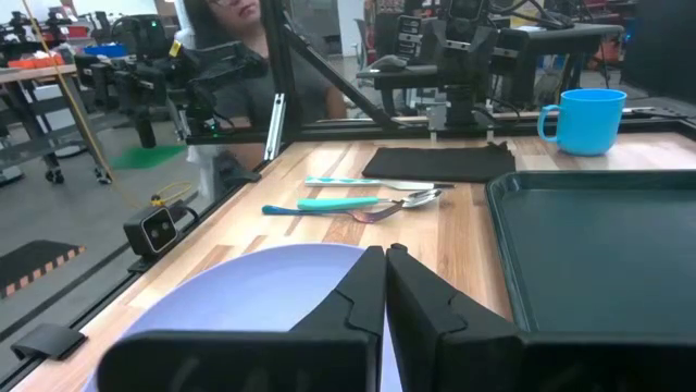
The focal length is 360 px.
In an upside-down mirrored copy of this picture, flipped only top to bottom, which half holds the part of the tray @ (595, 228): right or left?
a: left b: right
b: right
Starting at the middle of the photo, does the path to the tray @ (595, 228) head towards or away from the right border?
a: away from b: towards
b: towards
